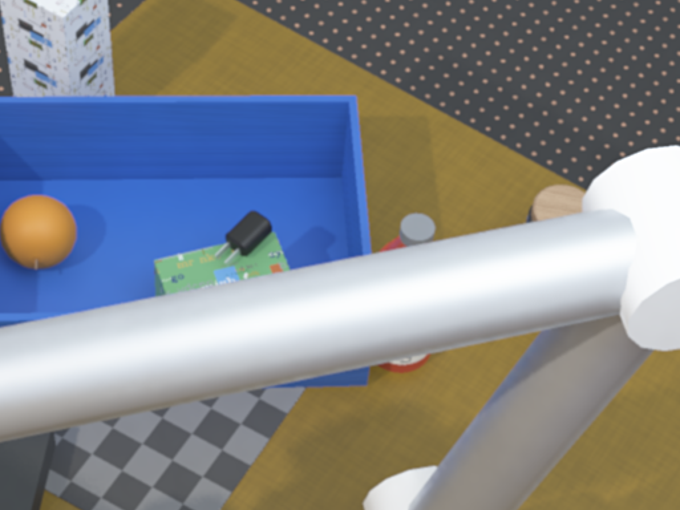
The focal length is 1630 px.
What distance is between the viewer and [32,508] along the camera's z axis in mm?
1405

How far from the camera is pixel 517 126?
2684 millimetres

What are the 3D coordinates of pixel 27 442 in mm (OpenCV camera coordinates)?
(-275, 165, 1438)

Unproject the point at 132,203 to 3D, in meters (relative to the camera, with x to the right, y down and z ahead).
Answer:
(-0.209, -0.051, 1.649)

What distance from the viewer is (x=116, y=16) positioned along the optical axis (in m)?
2.777

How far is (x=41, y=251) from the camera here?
60.94 inches

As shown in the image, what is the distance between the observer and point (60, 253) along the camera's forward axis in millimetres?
1559

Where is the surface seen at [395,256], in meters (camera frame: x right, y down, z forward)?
(0.032, 0.001, 0.956)

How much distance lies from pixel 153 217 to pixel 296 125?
0.564 ft

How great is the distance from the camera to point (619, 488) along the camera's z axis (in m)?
1.491

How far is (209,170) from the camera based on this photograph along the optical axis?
1.664 m

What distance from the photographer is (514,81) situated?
274.5cm

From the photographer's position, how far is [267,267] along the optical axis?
151.4 cm

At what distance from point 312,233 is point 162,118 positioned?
0.617 feet
